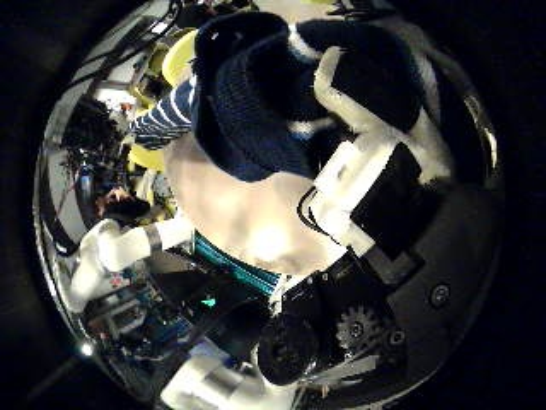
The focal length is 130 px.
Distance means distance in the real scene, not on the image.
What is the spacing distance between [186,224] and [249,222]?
0.305 meters

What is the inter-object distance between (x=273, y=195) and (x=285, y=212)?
1.41 inches

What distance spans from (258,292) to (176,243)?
32.0cm

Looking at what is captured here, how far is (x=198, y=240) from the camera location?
42.1 centimetres

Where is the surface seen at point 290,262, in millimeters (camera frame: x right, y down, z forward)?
(42, 113, 225)

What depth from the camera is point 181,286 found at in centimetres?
31.6

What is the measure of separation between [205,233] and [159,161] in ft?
2.975

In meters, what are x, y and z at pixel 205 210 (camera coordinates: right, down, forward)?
(-0.156, 0.023, 0.299)

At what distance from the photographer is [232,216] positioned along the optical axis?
0.264 meters

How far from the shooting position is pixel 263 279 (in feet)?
1.087

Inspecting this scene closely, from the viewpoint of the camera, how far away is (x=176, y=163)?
0.334 metres

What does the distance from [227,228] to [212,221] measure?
49mm

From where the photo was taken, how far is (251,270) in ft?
1.132

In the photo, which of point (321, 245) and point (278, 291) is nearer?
point (321, 245)

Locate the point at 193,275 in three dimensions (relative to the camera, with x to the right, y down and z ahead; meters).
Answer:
(-0.283, 0.281, 0.402)

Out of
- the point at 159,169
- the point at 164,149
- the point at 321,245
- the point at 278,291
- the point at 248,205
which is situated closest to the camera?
the point at 321,245

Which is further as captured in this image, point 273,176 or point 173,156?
point 173,156

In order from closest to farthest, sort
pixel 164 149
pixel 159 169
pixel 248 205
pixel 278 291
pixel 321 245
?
1. pixel 321 245
2. pixel 248 205
3. pixel 278 291
4. pixel 164 149
5. pixel 159 169

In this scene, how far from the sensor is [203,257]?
427 mm

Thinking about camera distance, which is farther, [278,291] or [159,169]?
[159,169]

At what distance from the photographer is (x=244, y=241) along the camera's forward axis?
261mm

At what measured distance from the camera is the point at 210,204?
0.944ft

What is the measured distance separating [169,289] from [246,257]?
28.0 cm
